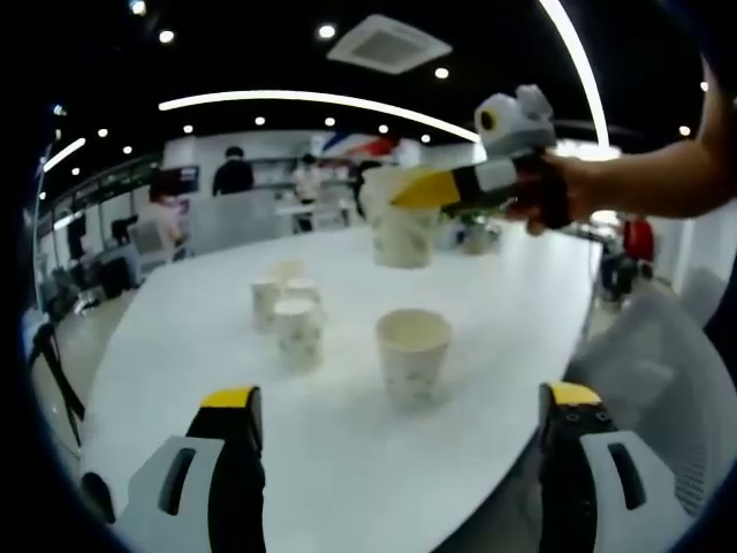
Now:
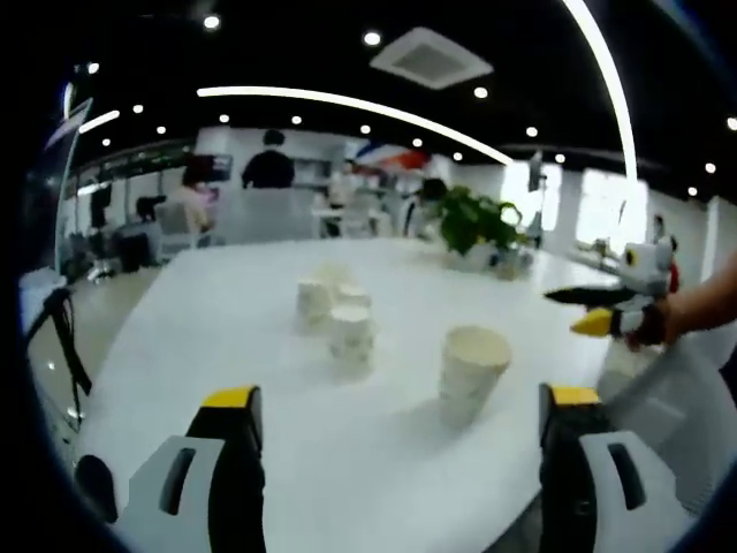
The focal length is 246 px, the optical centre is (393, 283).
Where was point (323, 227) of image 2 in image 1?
[295, 224]
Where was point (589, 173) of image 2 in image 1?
[560, 143]
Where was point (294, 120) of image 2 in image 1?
[257, 121]
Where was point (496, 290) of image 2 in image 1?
[462, 267]
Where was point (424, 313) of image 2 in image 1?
[382, 299]
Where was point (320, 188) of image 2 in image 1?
[289, 185]
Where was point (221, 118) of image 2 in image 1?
[185, 128]
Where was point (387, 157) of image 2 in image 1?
[354, 146]
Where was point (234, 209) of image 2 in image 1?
[200, 219]
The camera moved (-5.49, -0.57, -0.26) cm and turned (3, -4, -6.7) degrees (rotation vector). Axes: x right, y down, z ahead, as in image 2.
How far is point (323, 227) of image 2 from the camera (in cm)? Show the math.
Match in image 1: (295, 224)
Lens distortion: too large to triangulate
Depth by eye ≈ 287.5 cm
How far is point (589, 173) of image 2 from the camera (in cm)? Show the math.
Match in image 1: (560, 143)
Lens distortion: too large to triangulate
Depth by eye ≈ 352.4 cm
